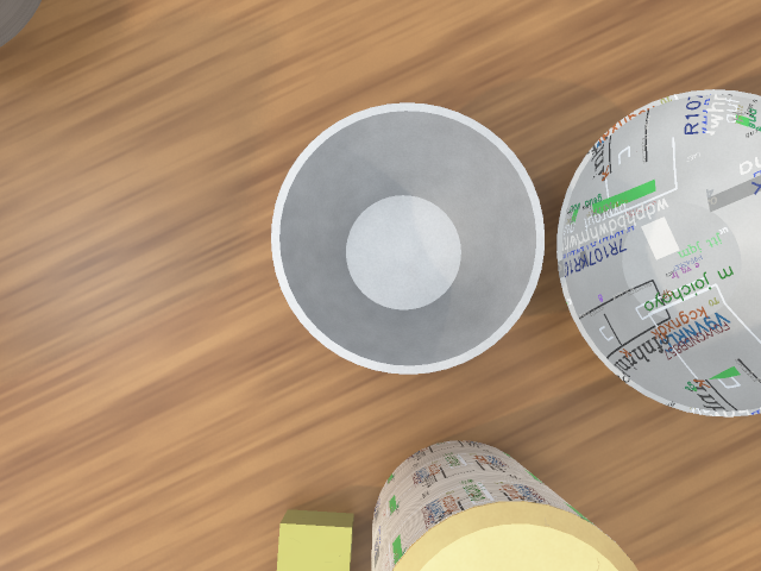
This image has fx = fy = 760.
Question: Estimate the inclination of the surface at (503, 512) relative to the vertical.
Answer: 45°

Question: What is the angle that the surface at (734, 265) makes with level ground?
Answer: 0°

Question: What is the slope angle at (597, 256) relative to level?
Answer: 42°

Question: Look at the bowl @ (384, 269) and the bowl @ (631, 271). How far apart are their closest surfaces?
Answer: 1.0 cm

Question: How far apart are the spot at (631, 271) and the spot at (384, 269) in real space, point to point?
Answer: 9.6 cm

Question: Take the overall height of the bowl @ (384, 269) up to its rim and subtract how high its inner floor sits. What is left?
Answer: 4.1 cm

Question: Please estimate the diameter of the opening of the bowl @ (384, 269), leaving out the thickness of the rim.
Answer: 8.4 cm

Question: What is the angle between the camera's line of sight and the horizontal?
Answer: 85°

